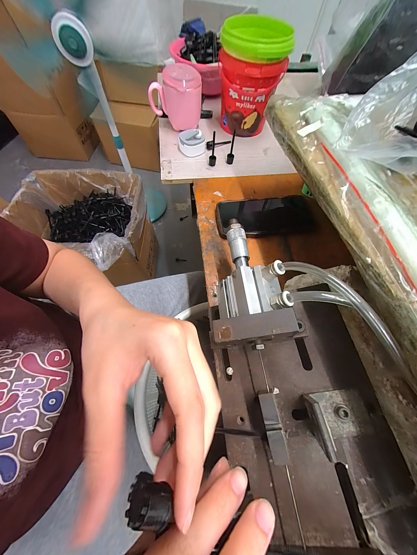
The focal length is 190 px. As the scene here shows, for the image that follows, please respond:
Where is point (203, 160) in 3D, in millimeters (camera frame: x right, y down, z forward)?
(-10, -251, 414)

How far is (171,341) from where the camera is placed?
11.3 cm

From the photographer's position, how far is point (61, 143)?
1358mm

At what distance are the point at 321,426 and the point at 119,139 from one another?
3.949ft

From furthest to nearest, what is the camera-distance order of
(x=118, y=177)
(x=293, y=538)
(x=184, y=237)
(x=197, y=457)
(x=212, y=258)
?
(x=184, y=237) → (x=118, y=177) → (x=212, y=258) → (x=293, y=538) → (x=197, y=457)

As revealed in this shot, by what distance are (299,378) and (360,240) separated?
14.4 cm

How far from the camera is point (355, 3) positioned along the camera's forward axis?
40.1 cm

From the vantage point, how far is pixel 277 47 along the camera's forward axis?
13.03 inches

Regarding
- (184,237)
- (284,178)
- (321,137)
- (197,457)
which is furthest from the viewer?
(184,237)

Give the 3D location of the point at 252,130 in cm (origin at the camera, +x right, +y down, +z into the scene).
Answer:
(10.3, -34.3, 44.9)

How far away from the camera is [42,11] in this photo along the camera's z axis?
571 mm

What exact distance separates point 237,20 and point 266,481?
677 mm

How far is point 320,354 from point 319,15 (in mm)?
1728

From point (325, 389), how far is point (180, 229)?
1.172m

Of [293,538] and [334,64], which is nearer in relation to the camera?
[293,538]

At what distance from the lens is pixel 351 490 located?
160 millimetres

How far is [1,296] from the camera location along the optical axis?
0.613 feet

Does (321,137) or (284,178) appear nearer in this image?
(321,137)

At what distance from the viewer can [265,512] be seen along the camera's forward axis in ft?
0.326

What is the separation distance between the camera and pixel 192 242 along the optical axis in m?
1.204

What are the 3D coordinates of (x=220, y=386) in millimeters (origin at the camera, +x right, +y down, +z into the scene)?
(13, 121, 214)

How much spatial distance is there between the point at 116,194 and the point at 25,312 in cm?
78.6

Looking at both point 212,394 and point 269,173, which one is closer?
point 212,394
